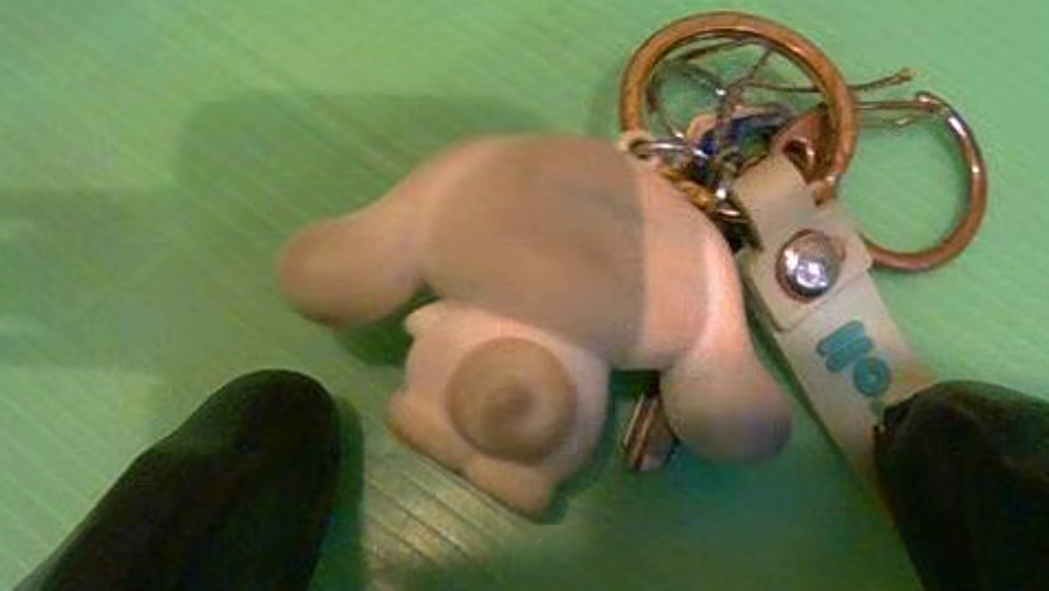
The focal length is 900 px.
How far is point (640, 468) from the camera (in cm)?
10.3
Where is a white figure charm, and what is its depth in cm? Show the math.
Position in the image: (569, 265)
Edges: (407, 379), (730, 254)
Span in pixels = sqrt((730 - 407)**2 + (379 - 254)**2) = 346 px
Actual span ~ 3.7 cm
Depth = focal length * actual span / span in pixels = 900 * 3.7 / 346 = 9.6 cm
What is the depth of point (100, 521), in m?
0.07
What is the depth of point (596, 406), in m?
0.09
